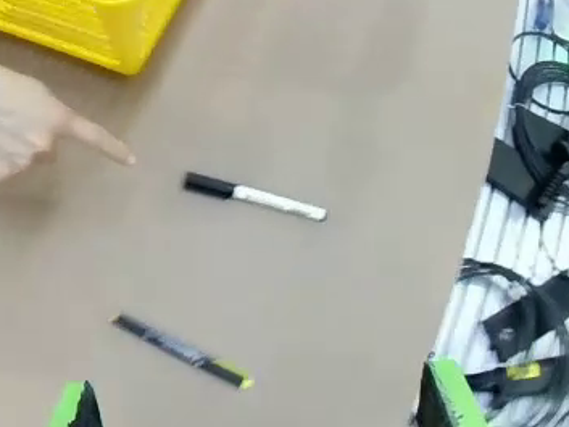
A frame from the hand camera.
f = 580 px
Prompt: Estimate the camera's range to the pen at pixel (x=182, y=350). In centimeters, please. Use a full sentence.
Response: The pen at pixel (x=182, y=350) appears at a camera distance of 49.1 centimeters.

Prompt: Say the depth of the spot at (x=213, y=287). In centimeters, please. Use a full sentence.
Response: In this image, the depth of the spot at (x=213, y=287) is roughly 51.8 centimeters.

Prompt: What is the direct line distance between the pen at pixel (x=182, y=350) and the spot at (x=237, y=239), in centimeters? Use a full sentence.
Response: The estimated distance from the spot at (x=237, y=239) to the pen at pixel (x=182, y=350) is 11.4 centimeters.

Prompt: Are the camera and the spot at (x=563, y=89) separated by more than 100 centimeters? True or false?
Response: false

